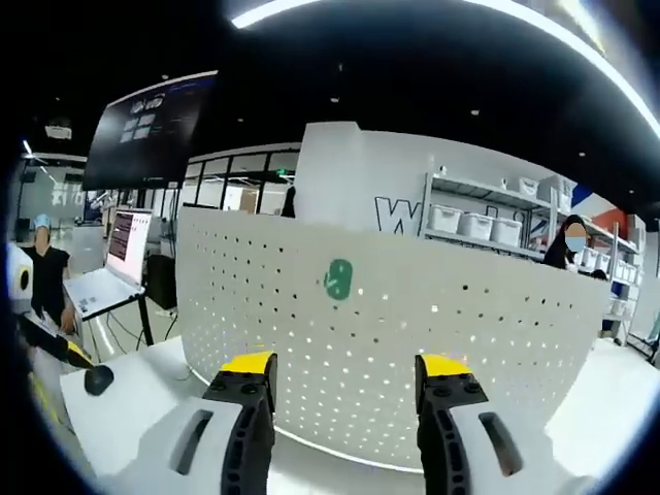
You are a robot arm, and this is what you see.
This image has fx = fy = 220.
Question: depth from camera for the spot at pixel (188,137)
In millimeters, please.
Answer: The camera is 376 millimeters from the spot at pixel (188,137).

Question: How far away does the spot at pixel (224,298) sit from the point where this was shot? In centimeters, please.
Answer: 29.3 centimeters.

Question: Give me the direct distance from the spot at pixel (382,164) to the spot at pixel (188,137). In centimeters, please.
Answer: 251.2 centimeters or so.

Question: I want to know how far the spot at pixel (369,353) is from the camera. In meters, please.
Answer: 0.225 meters.

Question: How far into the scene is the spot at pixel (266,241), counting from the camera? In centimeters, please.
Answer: 25.8 centimeters from the camera.

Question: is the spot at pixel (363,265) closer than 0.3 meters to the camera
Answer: Yes

